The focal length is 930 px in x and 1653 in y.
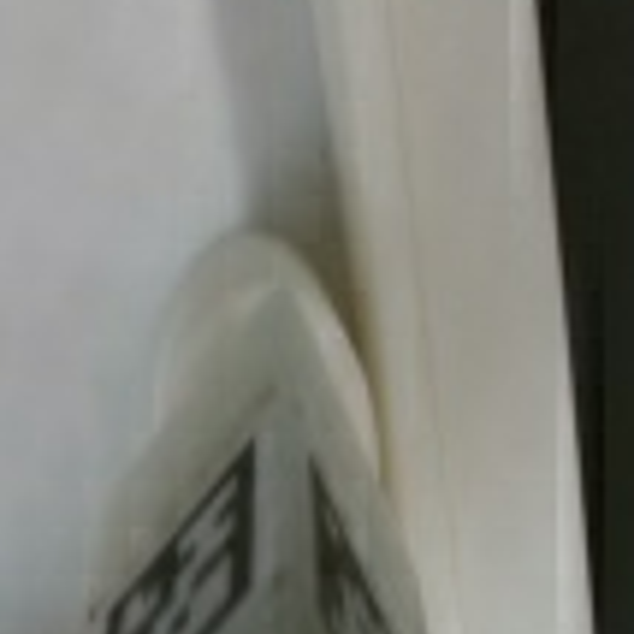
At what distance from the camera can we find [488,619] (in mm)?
142

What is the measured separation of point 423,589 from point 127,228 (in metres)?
0.057

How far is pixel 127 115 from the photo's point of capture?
0.491 feet

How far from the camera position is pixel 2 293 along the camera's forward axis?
0.150 metres

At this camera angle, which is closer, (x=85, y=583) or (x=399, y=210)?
(x=399, y=210)

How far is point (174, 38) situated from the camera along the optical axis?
0.491 feet

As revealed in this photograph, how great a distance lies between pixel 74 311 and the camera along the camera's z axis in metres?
0.152

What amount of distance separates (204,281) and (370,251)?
0.092 ft

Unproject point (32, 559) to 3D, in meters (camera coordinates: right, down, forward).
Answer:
(-0.048, 0.023, 0.155)

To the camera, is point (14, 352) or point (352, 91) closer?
point (352, 91)

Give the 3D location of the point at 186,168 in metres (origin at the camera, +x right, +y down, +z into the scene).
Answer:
(-0.021, -0.014, 0.152)

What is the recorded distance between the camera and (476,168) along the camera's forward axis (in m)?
0.133

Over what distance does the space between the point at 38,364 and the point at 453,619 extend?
7.0 centimetres

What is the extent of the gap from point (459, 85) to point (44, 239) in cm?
6.7

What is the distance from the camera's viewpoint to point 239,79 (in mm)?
152

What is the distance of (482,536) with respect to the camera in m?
0.140

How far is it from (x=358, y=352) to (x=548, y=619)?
0.037 metres

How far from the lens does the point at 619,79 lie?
166 mm

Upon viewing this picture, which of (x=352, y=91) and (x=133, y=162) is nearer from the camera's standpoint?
(x=352, y=91)

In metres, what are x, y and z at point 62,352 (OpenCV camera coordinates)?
(-0.042, 0.003, 0.152)
